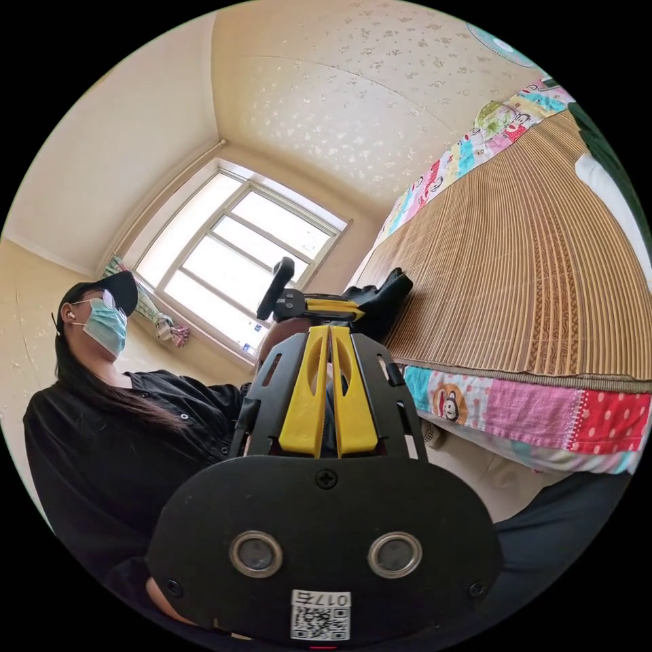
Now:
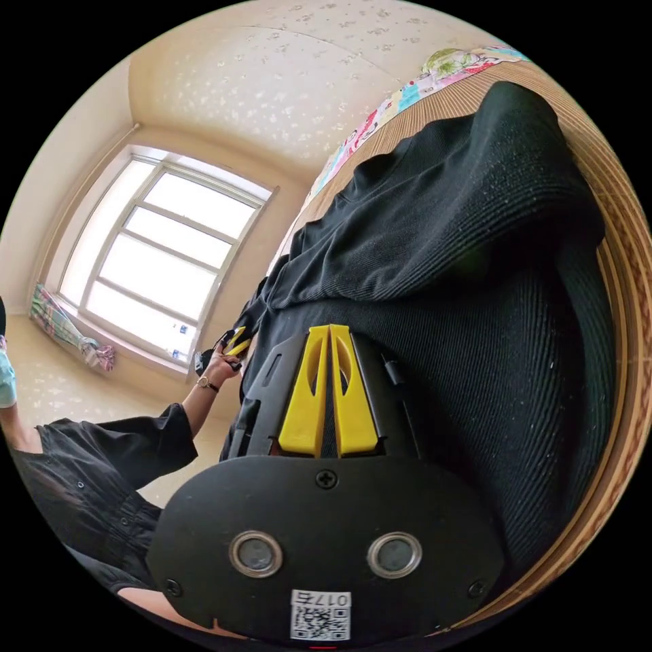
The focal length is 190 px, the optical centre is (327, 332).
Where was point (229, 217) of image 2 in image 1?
[307, 240]
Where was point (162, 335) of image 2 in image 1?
[236, 328]
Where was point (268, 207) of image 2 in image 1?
[343, 237]
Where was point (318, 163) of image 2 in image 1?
[388, 202]
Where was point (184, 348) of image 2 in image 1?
[255, 344]
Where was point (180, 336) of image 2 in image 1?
[253, 333]
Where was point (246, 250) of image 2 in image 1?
[322, 271]
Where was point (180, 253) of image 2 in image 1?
[264, 264]
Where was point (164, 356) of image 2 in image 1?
[234, 347]
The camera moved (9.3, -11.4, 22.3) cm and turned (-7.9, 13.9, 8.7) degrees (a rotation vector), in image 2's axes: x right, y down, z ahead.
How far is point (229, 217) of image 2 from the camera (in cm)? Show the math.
Same point in image 1: (307, 240)
Lens distortion: too large to triangulate
Depth by eye ≈ 145.7 cm
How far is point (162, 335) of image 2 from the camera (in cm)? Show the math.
Same point in image 1: (236, 328)
Lens distortion: too large to triangulate
Depth by eye ≈ 125.5 cm
